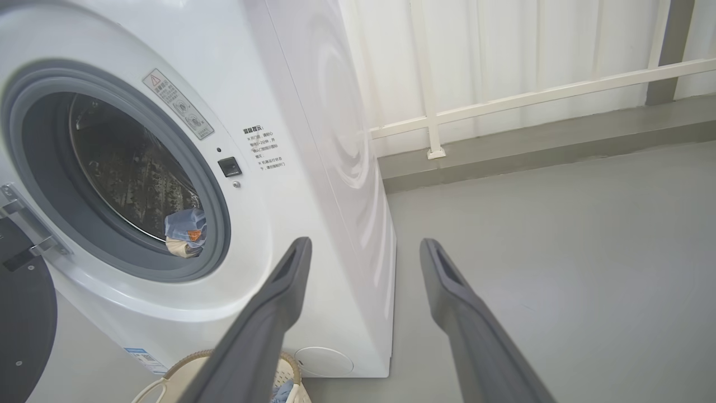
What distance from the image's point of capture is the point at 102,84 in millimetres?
286

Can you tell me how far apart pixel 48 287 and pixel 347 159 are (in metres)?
0.545

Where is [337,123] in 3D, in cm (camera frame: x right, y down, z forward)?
(-2.9, -15.5, 42.2)

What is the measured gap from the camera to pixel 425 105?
3.545 feet

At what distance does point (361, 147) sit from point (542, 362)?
525 mm

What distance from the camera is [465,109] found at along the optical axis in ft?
3.522

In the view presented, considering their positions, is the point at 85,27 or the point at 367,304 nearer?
the point at 85,27

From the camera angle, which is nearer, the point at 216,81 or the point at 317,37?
the point at 216,81

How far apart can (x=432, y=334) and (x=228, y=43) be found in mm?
593

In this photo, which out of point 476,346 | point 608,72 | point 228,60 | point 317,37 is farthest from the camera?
point 608,72

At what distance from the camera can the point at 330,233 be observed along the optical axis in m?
0.338

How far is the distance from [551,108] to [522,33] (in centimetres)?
34.4

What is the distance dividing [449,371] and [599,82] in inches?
45.68

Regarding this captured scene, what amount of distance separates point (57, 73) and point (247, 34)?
0.808 feet

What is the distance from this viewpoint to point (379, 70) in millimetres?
1068

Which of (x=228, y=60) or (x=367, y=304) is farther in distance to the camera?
(x=367, y=304)

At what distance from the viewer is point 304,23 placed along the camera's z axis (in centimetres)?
34.3

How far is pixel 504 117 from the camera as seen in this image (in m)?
1.163

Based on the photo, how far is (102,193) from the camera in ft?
1.622

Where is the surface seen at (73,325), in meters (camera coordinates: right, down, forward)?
(-1.044, 0.375, 0.972)

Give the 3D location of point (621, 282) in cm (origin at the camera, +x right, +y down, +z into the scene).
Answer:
(56.3, 12.3, 55.6)

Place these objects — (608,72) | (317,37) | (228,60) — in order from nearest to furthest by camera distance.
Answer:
1. (228,60)
2. (317,37)
3. (608,72)

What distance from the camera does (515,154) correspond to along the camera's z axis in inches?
39.66
